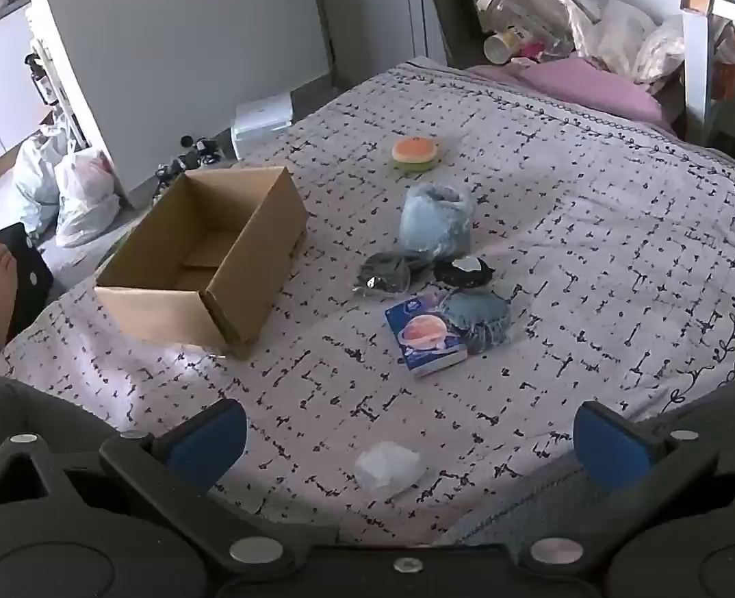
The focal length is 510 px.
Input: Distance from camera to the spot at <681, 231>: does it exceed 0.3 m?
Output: yes
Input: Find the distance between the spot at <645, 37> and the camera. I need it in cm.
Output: 78.1
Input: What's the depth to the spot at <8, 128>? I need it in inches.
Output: 79.7
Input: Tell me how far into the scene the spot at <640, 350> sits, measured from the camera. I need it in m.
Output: 0.408
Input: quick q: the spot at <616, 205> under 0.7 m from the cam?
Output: yes
